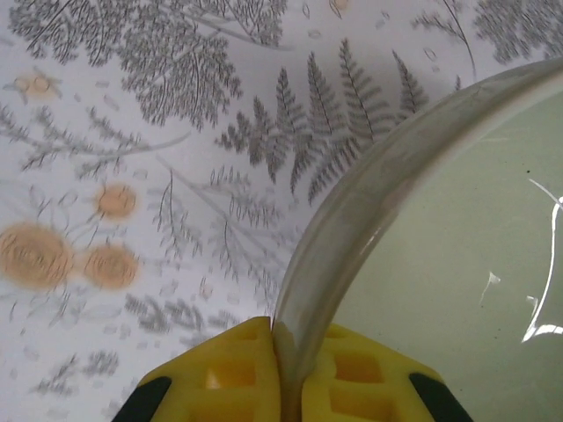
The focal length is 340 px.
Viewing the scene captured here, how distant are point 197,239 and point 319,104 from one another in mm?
104

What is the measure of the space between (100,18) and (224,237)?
0.128m

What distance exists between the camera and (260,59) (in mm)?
181

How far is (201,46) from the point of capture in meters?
0.175

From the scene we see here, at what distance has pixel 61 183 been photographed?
182 mm

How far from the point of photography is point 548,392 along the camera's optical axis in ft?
0.457

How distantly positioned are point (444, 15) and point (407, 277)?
6.13 inches

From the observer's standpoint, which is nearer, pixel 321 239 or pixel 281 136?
pixel 321 239

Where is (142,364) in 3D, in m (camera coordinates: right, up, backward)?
(-0.090, -0.096, -0.214)

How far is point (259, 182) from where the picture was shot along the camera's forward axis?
0.197 m

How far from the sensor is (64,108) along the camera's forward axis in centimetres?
17.3

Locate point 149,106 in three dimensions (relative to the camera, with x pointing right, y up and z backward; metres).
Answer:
(-0.071, 0.055, -0.179)

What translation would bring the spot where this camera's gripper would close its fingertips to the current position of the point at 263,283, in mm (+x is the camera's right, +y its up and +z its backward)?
(-15, -10, -119)

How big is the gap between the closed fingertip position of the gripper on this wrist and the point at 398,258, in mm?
51

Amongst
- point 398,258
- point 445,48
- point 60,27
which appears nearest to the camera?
point 398,258

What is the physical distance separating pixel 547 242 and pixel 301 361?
12.2 centimetres

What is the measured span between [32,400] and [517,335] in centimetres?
26.8

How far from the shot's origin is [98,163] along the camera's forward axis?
182 mm

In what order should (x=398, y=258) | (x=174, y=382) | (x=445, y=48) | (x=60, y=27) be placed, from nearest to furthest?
(x=174, y=382) → (x=398, y=258) → (x=60, y=27) → (x=445, y=48)

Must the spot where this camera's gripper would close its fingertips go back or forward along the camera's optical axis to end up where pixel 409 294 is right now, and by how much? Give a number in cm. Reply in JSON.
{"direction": "forward", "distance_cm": 3.1}

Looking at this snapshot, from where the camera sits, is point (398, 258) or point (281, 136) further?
point (281, 136)

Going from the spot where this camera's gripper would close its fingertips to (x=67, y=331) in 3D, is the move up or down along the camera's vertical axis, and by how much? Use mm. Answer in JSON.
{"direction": "down", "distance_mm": 37}

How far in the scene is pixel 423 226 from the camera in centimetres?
12.0

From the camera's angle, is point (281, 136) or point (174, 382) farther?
point (281, 136)

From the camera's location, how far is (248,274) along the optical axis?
0.210 meters

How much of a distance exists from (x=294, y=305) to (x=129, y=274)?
15.9cm

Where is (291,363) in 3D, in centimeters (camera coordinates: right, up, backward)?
(0.1, -2.8, -6.3)
